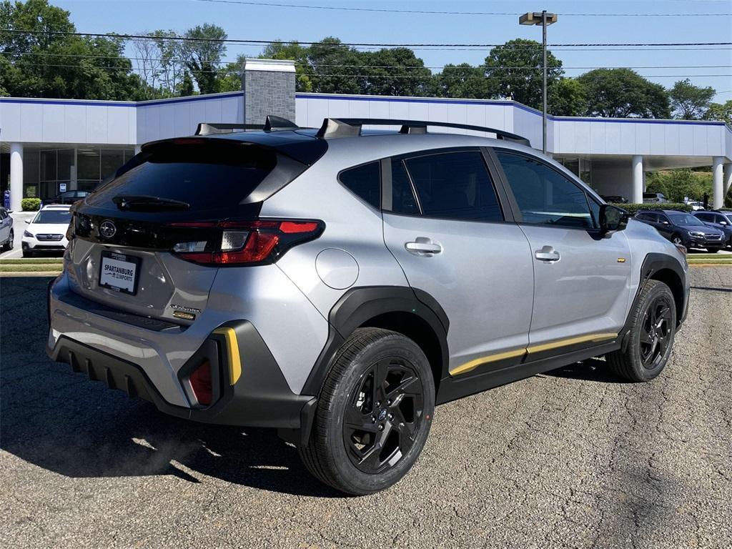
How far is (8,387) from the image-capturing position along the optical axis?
521 centimetres

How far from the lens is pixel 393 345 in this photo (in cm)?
342

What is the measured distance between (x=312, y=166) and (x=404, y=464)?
1567 millimetres

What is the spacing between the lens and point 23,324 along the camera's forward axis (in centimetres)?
702

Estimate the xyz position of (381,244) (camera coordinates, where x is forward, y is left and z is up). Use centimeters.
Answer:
(345, -8, 15)

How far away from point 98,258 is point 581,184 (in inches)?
128

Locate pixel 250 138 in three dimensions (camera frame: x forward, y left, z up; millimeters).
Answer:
(3568, 593, 699)

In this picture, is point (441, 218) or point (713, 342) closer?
point (441, 218)

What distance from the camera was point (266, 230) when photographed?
3064 mm

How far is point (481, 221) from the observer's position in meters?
4.04

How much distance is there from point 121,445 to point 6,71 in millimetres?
78028

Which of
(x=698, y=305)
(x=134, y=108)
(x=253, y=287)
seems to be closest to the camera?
(x=253, y=287)

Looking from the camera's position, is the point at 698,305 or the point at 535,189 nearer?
the point at 535,189

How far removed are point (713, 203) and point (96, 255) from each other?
162ft

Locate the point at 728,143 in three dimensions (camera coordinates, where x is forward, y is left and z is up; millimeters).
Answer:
(45469, -23678, 8578)

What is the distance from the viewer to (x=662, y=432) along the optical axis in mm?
4434

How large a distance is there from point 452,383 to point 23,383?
3.42m

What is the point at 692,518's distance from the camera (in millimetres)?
3266

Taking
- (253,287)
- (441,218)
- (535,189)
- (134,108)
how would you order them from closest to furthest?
1. (253,287)
2. (441,218)
3. (535,189)
4. (134,108)

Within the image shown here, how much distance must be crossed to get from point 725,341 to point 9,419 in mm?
6568

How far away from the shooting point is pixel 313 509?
3318mm

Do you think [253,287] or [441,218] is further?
[441,218]

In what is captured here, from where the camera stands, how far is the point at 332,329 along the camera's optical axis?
317 centimetres
